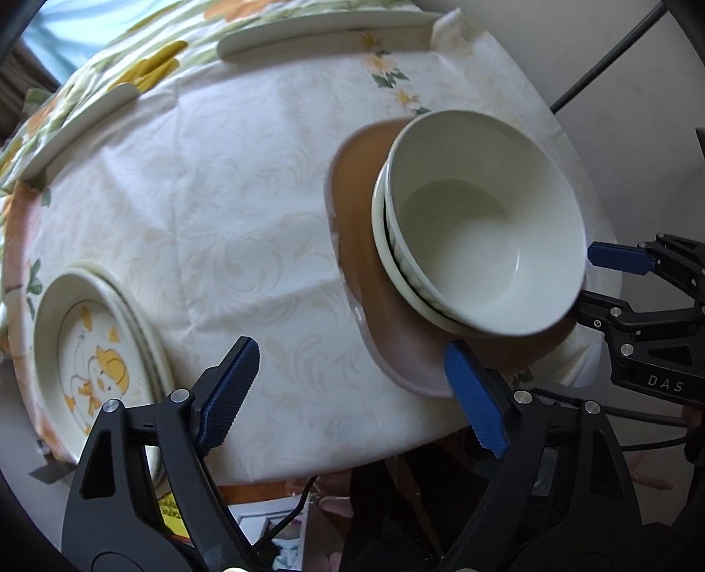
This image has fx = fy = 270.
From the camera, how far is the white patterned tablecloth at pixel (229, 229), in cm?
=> 17.6
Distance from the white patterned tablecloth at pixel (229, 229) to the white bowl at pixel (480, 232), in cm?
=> 16.5
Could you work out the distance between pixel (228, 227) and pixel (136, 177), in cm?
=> 12.2
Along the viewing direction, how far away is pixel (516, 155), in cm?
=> 12.6
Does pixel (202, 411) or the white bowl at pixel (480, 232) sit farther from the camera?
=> white bowl at pixel (480, 232)
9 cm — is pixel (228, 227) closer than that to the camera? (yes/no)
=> No
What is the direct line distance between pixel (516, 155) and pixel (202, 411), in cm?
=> 18.6
